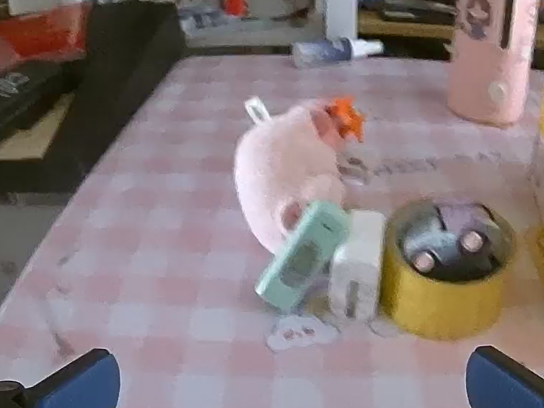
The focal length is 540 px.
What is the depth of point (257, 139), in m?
0.352
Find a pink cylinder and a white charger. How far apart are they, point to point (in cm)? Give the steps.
Pink cylinder: pixel (491, 42), depth ~ 47.0 cm
White charger: pixel (358, 263), depth ~ 29.3 cm
Difference in the image plane ~ 24.5 cm
Depth difference = 47.0 - 29.3 = 17.7 cm
Distance = sqrt(difference in the image plane**2 + depth difference**2) = sqrt(24.5**2 + 17.7**2) = 30.2 cm
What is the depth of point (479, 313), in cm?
29.0
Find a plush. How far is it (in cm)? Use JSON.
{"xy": [281, 176], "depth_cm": 33.6}
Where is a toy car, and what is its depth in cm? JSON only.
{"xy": [444, 242], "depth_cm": 28.4}
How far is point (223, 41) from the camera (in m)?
0.745
